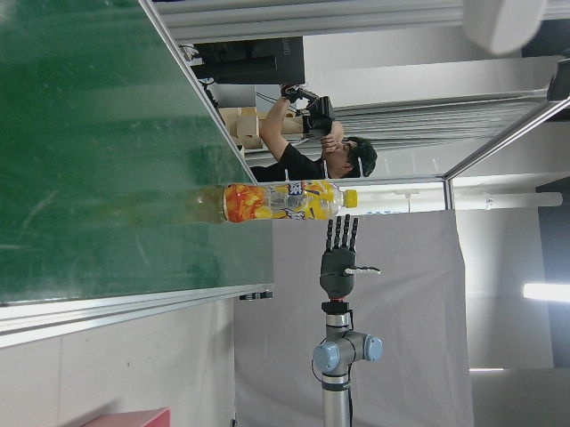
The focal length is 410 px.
- Which of these two is further from the camera: the surface at column 366, row 22, the surface at column 240, row 362?
= surface at column 240, row 362
- Quick one: depth of the surface at column 106, row 24? Report lengths in metres. Just the number.
= 0.30
- camera to the surface at column 302, row 375 distance pls
Report lengths in metres. Just the number.
= 1.62
